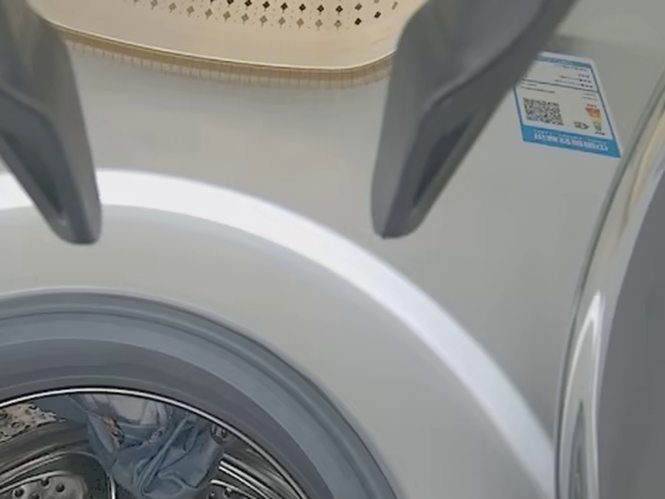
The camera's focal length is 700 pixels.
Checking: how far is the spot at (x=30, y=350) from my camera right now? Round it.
~35 centimetres.
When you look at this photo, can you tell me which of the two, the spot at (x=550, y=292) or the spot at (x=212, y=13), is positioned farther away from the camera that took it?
The spot at (x=212, y=13).
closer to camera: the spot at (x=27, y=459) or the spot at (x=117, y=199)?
The spot at (x=117, y=199).
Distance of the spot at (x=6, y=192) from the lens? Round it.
~39 centimetres.
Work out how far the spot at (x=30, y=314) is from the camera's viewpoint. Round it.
~36 centimetres.
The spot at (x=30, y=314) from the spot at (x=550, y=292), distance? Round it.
~28 centimetres.
